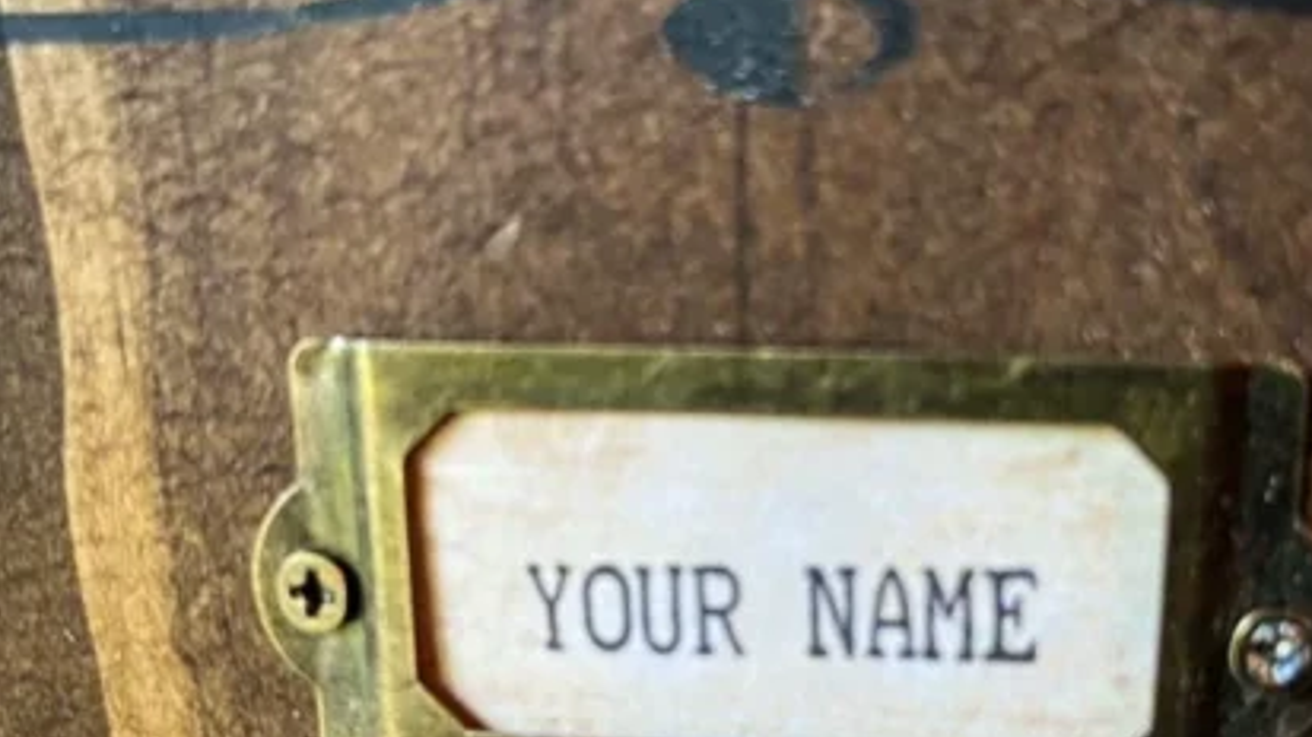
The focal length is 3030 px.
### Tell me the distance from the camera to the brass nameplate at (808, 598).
217 millimetres

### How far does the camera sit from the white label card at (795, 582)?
217 millimetres

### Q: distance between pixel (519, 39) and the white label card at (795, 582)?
43 millimetres

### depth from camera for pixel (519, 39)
211 millimetres

